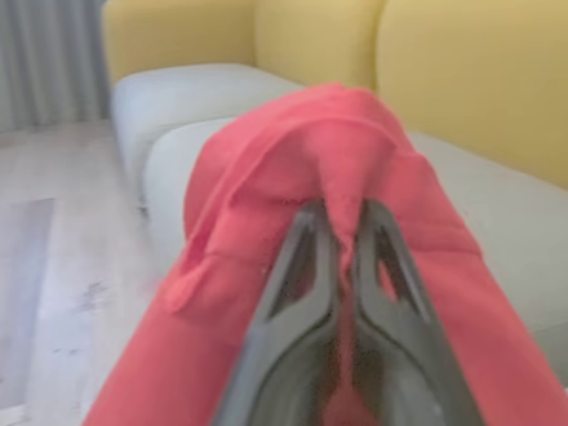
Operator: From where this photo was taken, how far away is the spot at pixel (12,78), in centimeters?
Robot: 331 centimeters.
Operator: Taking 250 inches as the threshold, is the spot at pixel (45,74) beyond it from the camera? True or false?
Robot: False.
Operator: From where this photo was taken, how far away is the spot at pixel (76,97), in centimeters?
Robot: 343 centimeters.
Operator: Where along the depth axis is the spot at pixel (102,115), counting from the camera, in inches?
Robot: 137 inches.
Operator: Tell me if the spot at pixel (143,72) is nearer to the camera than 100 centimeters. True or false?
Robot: False.
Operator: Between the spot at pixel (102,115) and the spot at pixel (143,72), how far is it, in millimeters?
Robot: 1118 millimeters.
